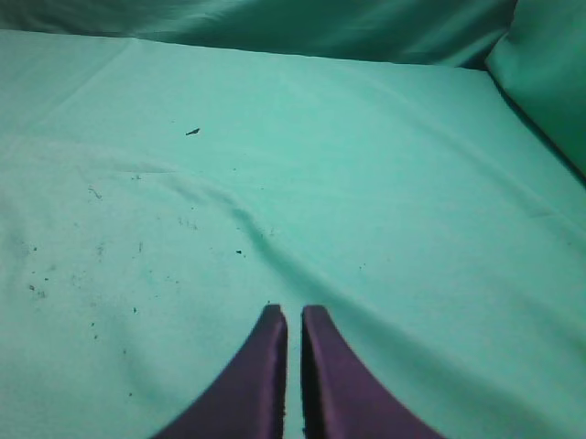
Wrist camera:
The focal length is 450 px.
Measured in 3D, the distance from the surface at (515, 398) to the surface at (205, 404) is 218 mm.
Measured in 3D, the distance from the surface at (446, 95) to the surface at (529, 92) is 91 mm.
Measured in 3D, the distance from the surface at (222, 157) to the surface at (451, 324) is 246 mm.
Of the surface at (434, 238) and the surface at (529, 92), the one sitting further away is the surface at (529, 92).
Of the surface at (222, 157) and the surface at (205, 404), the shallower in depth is the surface at (205, 404).
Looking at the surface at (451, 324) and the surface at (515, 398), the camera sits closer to the surface at (515, 398).
